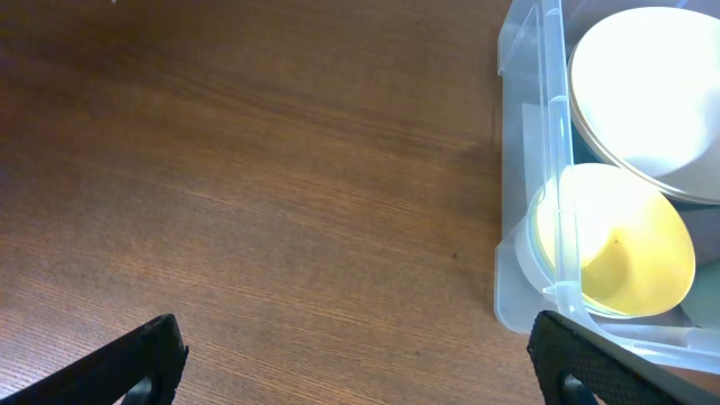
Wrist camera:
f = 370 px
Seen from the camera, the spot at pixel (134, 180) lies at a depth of 33.8 centimeters.
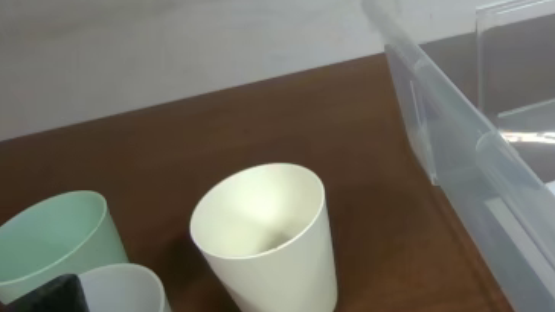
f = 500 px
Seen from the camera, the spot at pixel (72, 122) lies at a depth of 68.2 centimeters.
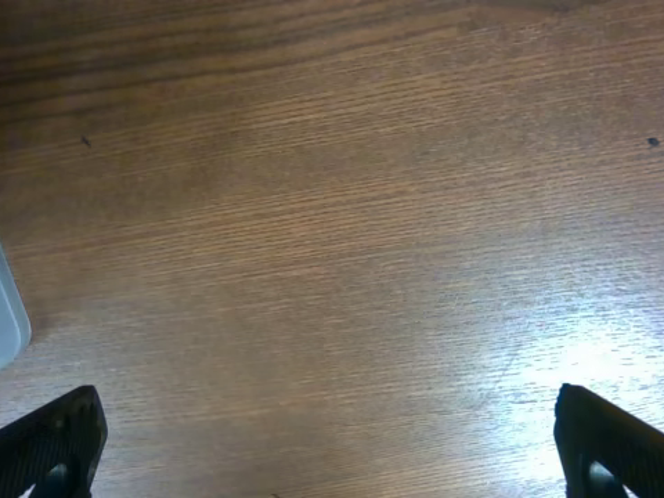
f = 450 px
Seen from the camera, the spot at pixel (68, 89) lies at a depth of 22.4 centimeters.
